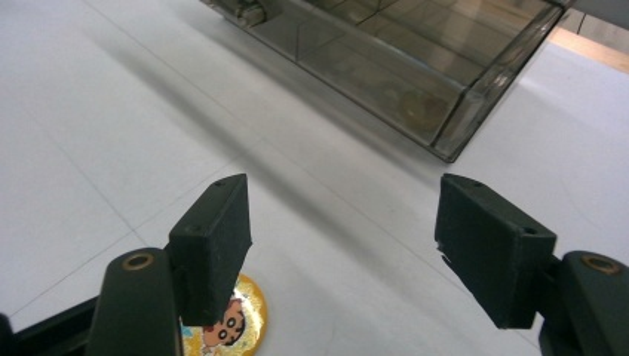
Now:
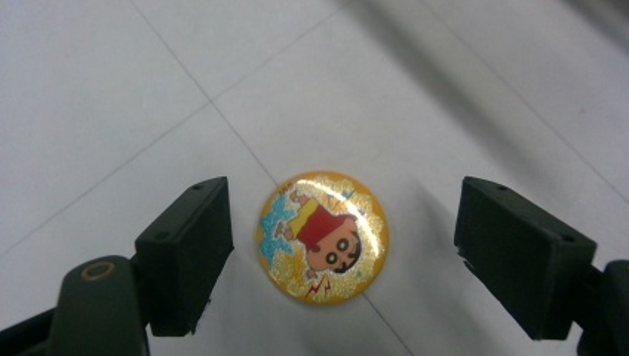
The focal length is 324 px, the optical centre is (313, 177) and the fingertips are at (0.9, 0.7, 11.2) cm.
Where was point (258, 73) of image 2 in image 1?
[171, 207]
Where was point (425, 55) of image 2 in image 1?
[287, 186]
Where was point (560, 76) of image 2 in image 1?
[375, 191]
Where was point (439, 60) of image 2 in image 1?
[297, 188]
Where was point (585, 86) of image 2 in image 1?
[391, 196]
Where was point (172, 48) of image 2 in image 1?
[106, 195]
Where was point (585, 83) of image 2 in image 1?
[391, 194]
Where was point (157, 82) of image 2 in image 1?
[90, 220]
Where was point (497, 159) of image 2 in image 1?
[343, 247]
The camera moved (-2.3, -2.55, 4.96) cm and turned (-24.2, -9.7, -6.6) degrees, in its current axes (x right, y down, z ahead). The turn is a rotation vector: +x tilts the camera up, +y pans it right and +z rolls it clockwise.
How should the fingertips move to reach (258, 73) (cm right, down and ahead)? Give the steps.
Same point in image 1: (171, 207)
Lens distortion: small
With the camera's turn undone = (171, 207) rotated by (24.2, 9.7, 6.6) degrees = (232, 54)
Parallax in x = 232 - 258 = -26 px
Pixels from centre = 232 - 313 = -81 px
Depth = (focal length × move right - pixels from centre × move ahead) / parallax = (324 × (-2.3) - (-81) × 4.96) / (-26) = (-745.2 - (-401.76)) / (-26) = -343.44 / (-26) = 13.2 cm
Right of the camera = (x - centre x) × depth / focal length = (258 - 313) × 13.2 / 324 = -2.2 cm
Down from the camera = (y - centre y) × depth / focal length = (73 - 177) × 13.2 / 324 = -4.2 cm
Offset = (right, down, depth) - fingertips = (-2.2, -4.2, 13.2) - (0.9, 0.7, 11.2) = (-3.1, -4.9, 2.0) cm
Between the fingers? no
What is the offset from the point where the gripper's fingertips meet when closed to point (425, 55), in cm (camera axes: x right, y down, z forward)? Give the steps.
Same point in image 1: (287, 186)
Lens distortion: small
With the camera's turn undone = (287, 186) rotated by (24.2, 9.7, 6.6) degrees = (350, 42)
Parallax in x = 350 - 425 = -75 px
Pixels from centre = 350 - 313 = 37 px
Depth = (focal length × move right - pixels from centre × move ahead) / parallax = (324 × (-2.3) - 37 × 4.96) / (-75) = (-745.2 - 183.52) / (-75) = -928.72 / (-75) = 12.4 cm
Right of the camera = (x - centre x) × depth / focal length = (425 - 313) × 12.4 / 324 = 4.3 cm
Down from the camera = (y - centre y) × depth / focal length = (55 - 177) × 12.4 / 324 = -4.7 cm
Offset = (right, down, depth) - fingertips = (4.3, -4.7, 12.4) - (0.9, 0.7, 11.2) = (3.4, -5.4, 1.2) cm
Between the fingers? no
